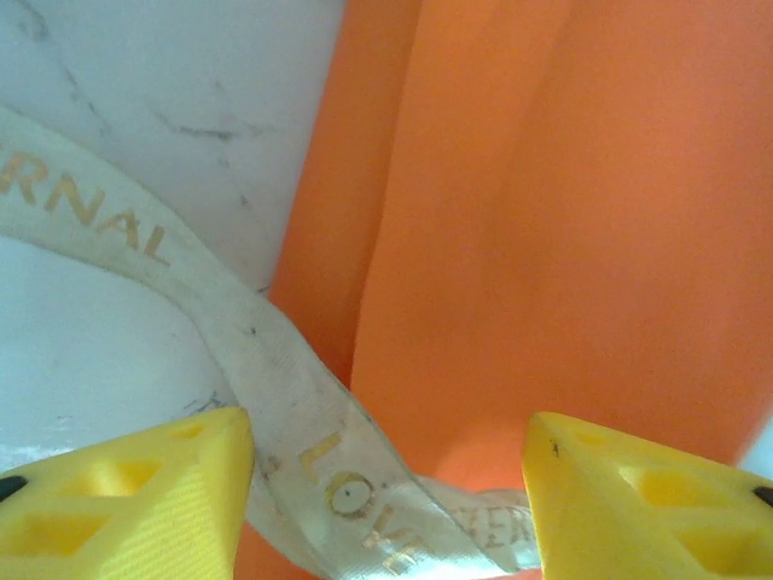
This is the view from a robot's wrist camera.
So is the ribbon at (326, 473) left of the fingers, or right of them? left
